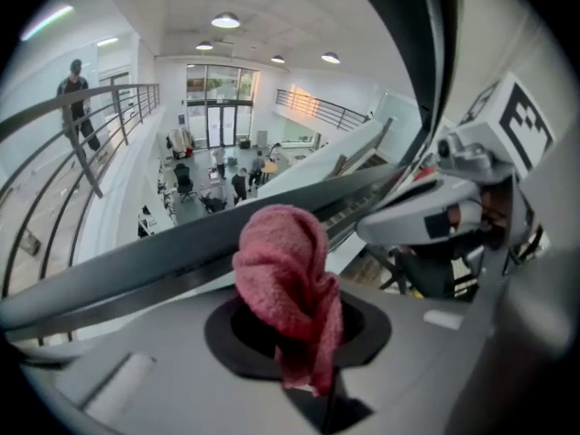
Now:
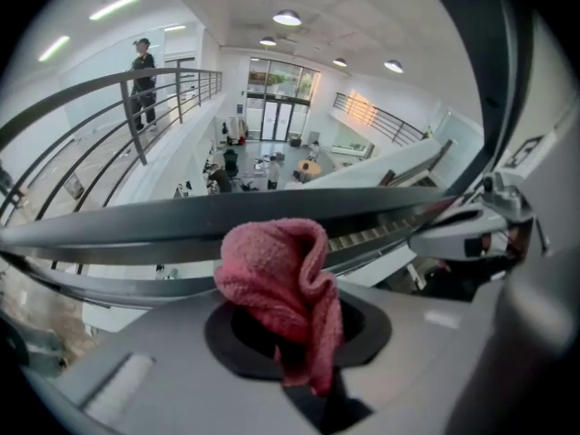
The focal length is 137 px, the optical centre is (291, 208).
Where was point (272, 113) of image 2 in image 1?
[216, 118]
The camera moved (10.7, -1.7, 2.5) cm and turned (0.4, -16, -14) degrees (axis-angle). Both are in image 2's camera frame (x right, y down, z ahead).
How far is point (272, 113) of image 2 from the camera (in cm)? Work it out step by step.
In image 1: (216, 118)
Lens distortion: too large to triangulate
Estimated depth: about 592.8 cm
